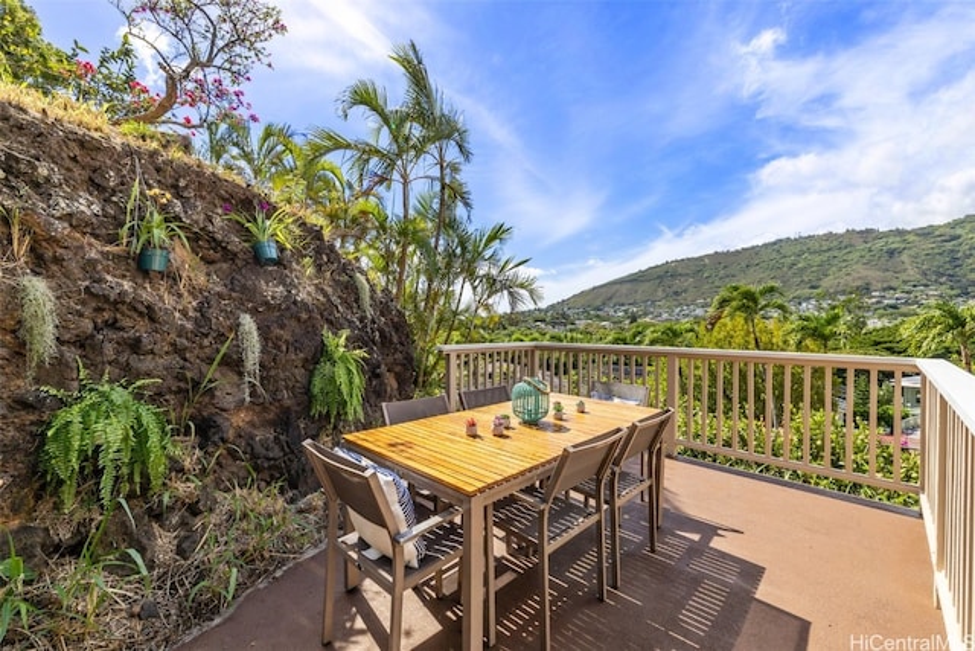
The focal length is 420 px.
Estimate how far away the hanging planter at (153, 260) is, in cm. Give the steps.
Edge pixels: (138, 260), (169, 260)
Physical span ~ 20.2 cm
Apparent span = 169 - 138 = 31 px
Distance from the camera = focal length * physical span / apparent span = 420 * 20.2 / 31 = 273.7 cm
